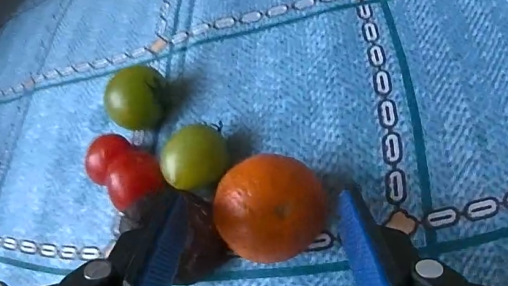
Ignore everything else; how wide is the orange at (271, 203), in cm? 3.6 centimetres
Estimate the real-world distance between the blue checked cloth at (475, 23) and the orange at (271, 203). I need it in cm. 12.9 centimetres
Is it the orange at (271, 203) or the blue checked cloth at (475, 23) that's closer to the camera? the orange
